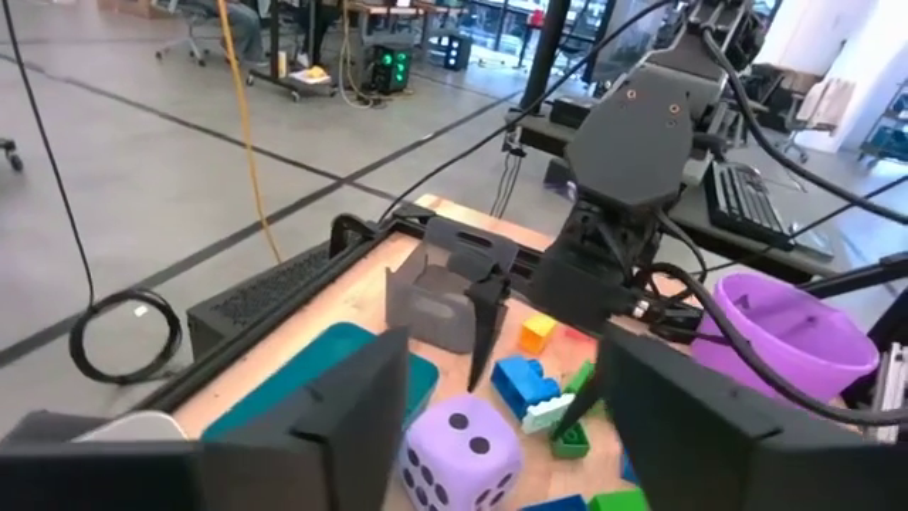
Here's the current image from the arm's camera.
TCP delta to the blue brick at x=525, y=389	6 cm to the right, 24 cm down, 32 cm forward
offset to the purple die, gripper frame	1 cm to the left, 21 cm down, 19 cm forward
